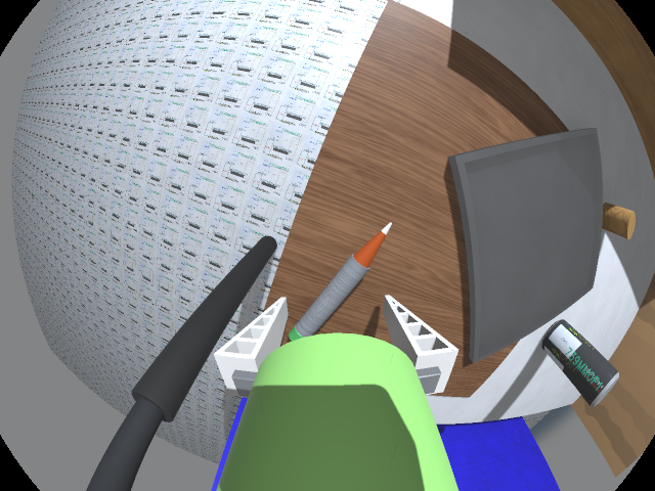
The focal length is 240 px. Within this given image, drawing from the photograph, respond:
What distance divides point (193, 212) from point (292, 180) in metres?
0.540

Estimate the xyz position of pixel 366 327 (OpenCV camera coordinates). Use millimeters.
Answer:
(35, 73, 198)

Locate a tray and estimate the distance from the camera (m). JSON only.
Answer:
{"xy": [528, 231], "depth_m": 0.162}

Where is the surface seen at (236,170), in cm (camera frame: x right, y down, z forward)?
(-41.8, -34.7, 99.3)

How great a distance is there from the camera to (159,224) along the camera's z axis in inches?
42.62

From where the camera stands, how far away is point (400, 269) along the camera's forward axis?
0.179 meters

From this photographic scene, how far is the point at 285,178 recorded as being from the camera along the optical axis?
1.004 m

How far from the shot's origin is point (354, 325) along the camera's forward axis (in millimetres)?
197

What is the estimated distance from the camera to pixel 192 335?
411 mm

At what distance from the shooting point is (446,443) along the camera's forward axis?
0.410 m

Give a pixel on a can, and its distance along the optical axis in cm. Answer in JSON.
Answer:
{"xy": [561, 352], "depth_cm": 17.0}

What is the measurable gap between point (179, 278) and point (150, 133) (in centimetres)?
84.9

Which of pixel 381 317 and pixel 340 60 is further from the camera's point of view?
pixel 340 60

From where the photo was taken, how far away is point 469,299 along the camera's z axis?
0.617ft

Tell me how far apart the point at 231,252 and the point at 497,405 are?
1184 mm

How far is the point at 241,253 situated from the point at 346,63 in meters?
1.034

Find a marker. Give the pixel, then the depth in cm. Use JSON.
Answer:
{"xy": [339, 287], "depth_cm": 16.7}

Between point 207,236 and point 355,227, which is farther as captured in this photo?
point 207,236

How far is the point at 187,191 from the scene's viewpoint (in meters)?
1.025

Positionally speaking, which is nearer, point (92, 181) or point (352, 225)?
point (352, 225)
